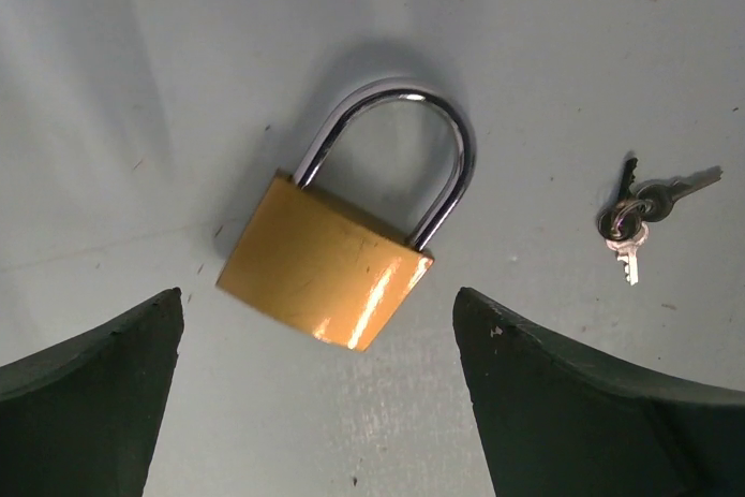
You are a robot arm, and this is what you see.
Hey, how would you shift the silver key located at (x=626, y=247) so it ends up where the silver shackle located at (x=389, y=89) is? Use the camera's left/right, up/down and forward/back. (Unit: metres) Positive means right and down and forward. Return JSON.
Answer: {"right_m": -0.099, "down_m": -0.053, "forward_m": -0.029}
The brass padlock located at (x=326, y=268) remains still. In the picture, must the silver shackle located at (x=389, y=89) travel down or up to get to it? Return JSON.
Answer: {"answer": "down"}
Which way across the photo must the brass padlock located at (x=326, y=268) be dragged so that it reaches the silver key located at (x=626, y=247)? Answer right or left. Return JSON.
Answer: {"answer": "right"}
